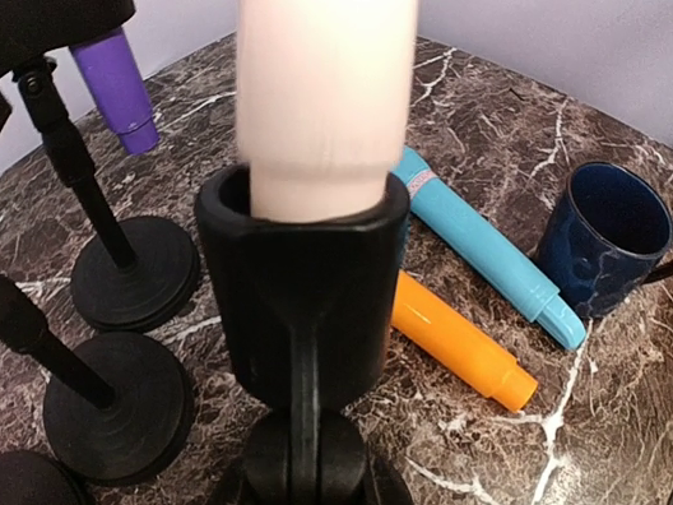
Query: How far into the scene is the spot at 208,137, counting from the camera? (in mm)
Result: The depth of the spot at 208,137 is 432 millimetres.
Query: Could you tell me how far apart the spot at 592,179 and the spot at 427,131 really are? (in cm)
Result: The real-world distance between the spot at 592,179 and the spot at 427,131 is approximately 19.2 centimetres.
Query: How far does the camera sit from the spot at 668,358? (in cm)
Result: Looking through the camera, the spot at 668,358 is about 27.0 centimetres away.
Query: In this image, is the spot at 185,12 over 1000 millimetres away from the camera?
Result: no
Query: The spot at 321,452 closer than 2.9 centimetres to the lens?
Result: no
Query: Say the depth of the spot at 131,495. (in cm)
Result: The spot at 131,495 sits 21.9 centimetres from the camera.
